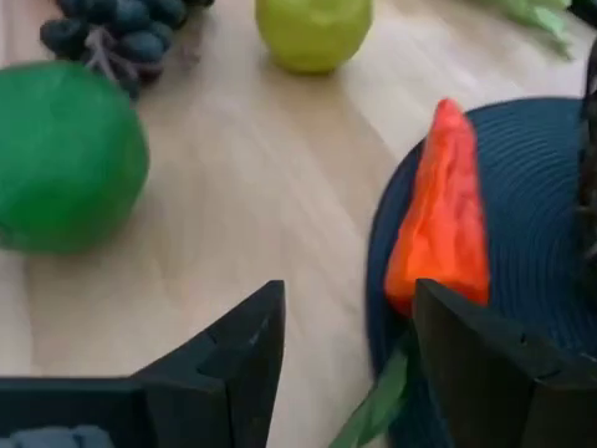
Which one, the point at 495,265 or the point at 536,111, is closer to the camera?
the point at 495,265

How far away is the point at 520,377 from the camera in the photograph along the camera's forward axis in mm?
59

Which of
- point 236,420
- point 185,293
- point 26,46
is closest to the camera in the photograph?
point 236,420

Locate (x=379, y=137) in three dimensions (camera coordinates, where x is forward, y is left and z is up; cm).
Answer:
(24.3, -5.0, 5.2)

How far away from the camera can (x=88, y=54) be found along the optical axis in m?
0.212

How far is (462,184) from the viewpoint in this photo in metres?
0.179

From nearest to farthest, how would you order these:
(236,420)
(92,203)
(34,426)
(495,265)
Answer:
(34,426), (236,420), (92,203), (495,265)

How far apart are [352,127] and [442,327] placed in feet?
0.587

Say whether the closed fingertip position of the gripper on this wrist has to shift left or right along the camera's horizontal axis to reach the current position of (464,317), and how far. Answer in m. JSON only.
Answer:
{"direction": "right", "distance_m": 0.019}

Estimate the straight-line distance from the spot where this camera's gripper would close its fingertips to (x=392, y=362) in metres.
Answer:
0.063

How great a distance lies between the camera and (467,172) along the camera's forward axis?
0.605ft

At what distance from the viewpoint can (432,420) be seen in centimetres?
14.6

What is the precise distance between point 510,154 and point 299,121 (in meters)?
0.134

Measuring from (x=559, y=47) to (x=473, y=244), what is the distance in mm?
300

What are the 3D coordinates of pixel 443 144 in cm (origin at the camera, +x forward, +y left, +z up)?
(19.3, -7.0, 3.8)

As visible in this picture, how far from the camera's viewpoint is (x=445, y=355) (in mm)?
84

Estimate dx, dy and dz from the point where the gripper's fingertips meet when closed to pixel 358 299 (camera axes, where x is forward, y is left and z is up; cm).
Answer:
(6.7, -1.3, -1.4)

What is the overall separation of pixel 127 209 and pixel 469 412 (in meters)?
0.142

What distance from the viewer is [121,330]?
0.155 metres

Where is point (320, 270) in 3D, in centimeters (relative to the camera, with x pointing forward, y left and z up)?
(18.2, -1.0, -2.1)

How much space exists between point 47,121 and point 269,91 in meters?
0.144

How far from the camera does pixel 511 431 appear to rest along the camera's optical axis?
62 millimetres

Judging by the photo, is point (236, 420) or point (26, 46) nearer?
point (236, 420)

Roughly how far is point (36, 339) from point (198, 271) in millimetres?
63

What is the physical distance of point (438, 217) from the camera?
0.548 feet

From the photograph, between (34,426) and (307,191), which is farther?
(307,191)

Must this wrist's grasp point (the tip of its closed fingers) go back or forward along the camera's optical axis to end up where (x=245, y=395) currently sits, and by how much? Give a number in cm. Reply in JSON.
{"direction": "back", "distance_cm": 4.2}
